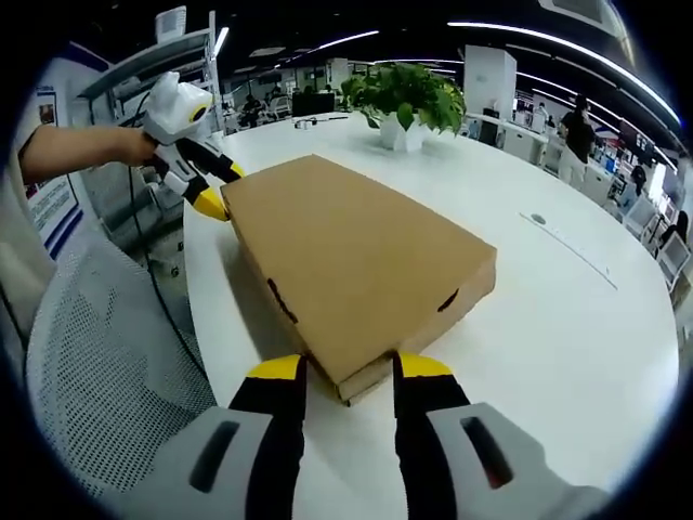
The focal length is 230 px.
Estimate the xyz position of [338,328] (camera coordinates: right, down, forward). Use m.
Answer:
(-0.005, 0.036, 0.111)

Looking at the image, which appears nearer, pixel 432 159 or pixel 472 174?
pixel 472 174

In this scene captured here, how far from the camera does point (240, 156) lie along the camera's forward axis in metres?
0.726

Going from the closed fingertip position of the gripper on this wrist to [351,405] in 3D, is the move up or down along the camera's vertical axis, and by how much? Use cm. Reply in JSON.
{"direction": "down", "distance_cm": 6.6}

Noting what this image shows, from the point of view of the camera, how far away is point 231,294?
0.818 feet

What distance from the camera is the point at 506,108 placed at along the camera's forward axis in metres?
3.368

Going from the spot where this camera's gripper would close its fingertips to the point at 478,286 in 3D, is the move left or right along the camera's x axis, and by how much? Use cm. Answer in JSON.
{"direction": "right", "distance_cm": 8.1}

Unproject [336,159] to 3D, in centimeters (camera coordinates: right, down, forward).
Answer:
(-3.2, -26.6, 59.0)

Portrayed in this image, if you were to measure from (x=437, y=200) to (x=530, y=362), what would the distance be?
12.64 inches

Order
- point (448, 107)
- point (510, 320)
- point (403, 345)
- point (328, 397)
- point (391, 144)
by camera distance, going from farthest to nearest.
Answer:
point (391, 144) → point (448, 107) → point (510, 320) → point (328, 397) → point (403, 345)

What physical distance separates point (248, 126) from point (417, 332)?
5.943 meters

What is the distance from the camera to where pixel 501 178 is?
0.513 meters

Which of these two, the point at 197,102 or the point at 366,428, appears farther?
the point at 197,102

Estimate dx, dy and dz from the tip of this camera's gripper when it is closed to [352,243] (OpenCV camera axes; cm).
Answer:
(-0.8, -6.5, 3.1)

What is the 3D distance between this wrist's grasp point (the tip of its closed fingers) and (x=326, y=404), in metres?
0.079

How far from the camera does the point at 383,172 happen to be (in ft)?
1.658

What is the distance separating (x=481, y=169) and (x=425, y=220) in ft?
1.808

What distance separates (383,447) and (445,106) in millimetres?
688

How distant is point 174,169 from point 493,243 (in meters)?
0.443

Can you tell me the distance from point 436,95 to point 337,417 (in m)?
0.673

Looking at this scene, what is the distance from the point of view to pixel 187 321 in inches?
8.78

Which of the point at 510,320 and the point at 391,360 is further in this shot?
the point at 510,320

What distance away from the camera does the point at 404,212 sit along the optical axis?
183 millimetres

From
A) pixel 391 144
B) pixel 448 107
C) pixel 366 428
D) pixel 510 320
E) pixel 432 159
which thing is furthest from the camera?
pixel 391 144

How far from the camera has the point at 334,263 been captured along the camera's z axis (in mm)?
145

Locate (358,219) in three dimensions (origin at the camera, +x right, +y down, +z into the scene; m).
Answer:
(0.009, -0.029, 0.180)

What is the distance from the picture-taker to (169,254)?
1510 mm
